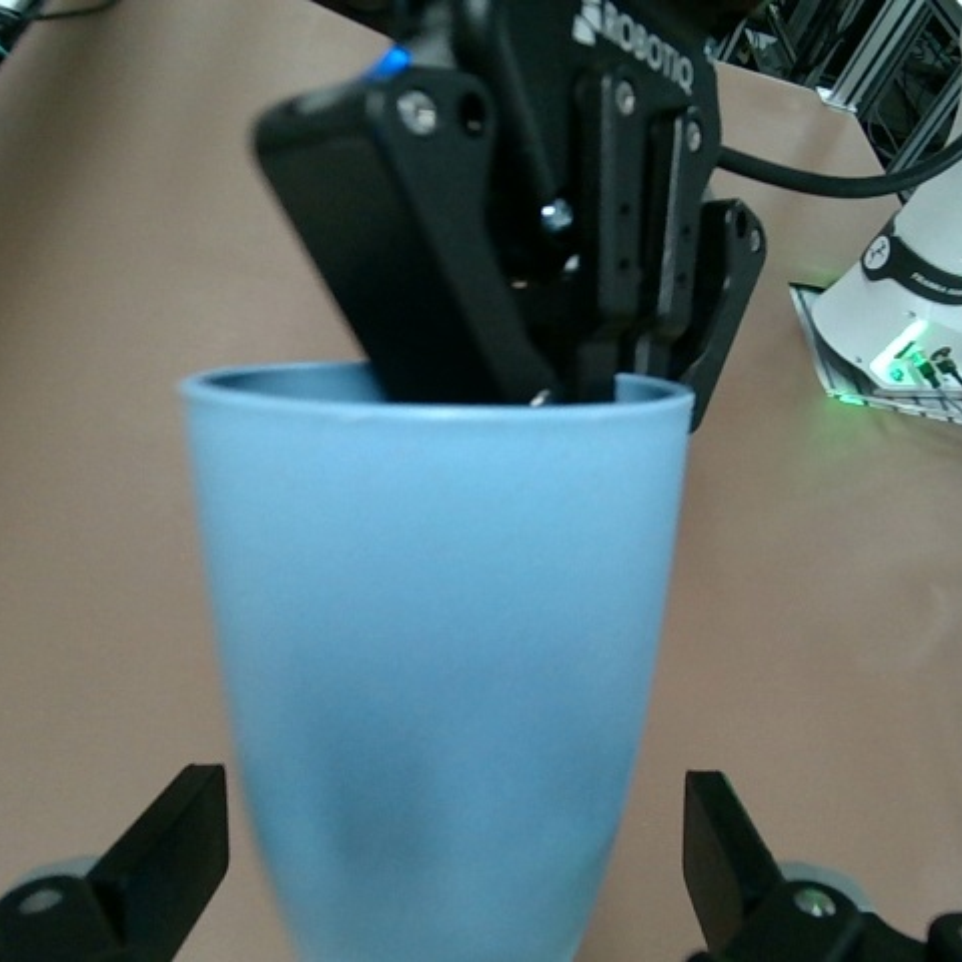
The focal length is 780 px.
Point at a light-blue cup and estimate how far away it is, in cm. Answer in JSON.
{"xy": [435, 580], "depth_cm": 10.8}
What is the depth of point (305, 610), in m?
0.111
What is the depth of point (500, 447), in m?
0.104
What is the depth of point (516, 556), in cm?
11.0
